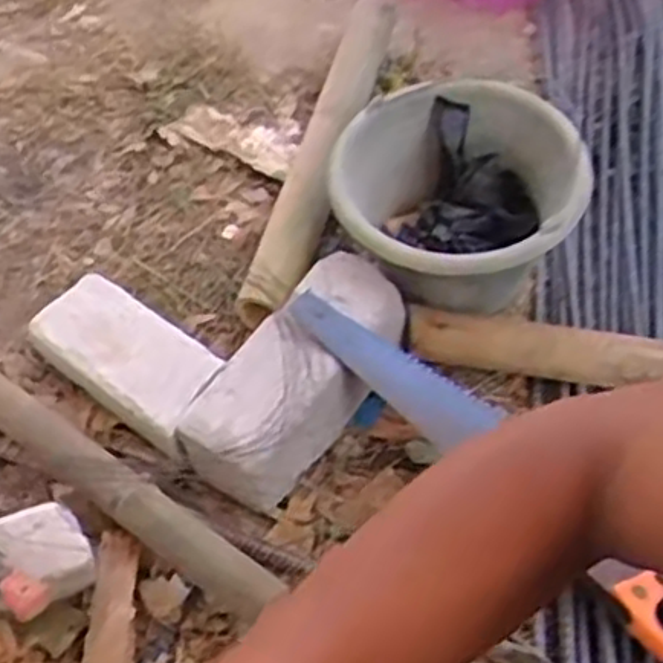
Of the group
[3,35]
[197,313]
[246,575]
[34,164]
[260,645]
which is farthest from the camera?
[3,35]

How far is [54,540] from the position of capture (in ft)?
2.603

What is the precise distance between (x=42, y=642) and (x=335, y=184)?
52.6cm

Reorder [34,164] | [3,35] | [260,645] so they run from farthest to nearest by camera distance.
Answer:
[3,35]
[34,164]
[260,645]

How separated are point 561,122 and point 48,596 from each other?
2.345ft

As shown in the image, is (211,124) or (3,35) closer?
(211,124)

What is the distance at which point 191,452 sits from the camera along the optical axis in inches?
35.19

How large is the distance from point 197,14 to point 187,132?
0.260 metres

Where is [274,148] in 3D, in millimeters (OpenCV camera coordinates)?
(-73, -232, 1206)

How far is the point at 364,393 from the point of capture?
93.5 cm

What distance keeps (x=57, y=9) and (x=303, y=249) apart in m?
0.689

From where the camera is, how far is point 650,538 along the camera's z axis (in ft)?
1.203

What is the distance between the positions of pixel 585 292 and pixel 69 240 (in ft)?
2.039

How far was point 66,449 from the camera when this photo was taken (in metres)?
0.897

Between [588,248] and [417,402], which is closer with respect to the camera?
[417,402]

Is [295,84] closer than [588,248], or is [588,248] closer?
[588,248]

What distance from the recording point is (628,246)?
117.6 centimetres

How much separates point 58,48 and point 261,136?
37.3 cm

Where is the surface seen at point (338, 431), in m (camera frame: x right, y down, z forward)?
(0.007, 0.102, 0.952)

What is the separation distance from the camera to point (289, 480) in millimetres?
927

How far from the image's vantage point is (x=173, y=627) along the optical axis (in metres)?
0.847

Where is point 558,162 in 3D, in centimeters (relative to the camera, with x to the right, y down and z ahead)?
(24.8, -18.4, 104.5)

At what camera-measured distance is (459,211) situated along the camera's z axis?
41.65 inches
